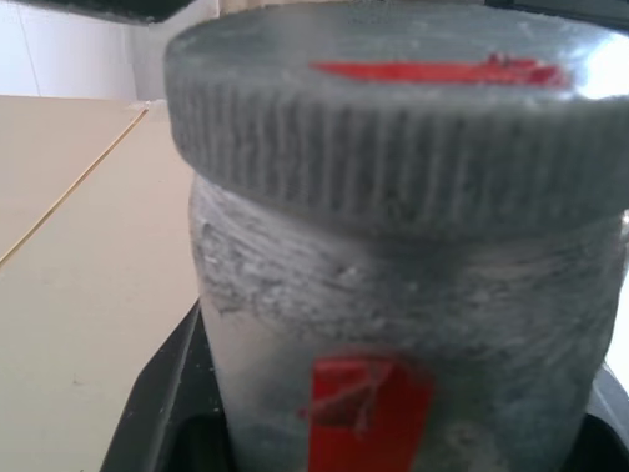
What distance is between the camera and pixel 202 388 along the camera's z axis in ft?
0.203

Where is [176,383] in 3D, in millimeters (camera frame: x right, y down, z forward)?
(-18, 19, 62)

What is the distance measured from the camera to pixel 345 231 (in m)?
0.053

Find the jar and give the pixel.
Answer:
[408, 356]

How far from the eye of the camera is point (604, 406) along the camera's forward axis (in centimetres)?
6.3

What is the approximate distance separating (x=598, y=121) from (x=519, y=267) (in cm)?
1.7

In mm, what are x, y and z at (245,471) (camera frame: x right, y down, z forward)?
(-9, 30, 61)

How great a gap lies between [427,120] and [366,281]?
0.061 feet

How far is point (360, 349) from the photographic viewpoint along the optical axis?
5.6cm

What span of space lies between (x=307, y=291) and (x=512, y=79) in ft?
0.102

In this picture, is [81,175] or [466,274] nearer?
[466,274]

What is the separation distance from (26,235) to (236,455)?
0.374 m

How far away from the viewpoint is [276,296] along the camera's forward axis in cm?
5.8

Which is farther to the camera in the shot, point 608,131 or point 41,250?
point 41,250

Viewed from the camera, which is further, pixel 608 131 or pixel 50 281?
pixel 50 281

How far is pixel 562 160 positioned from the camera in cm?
4.8

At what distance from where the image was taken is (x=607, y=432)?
6.1 centimetres

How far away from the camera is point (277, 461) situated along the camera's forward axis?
0.186ft
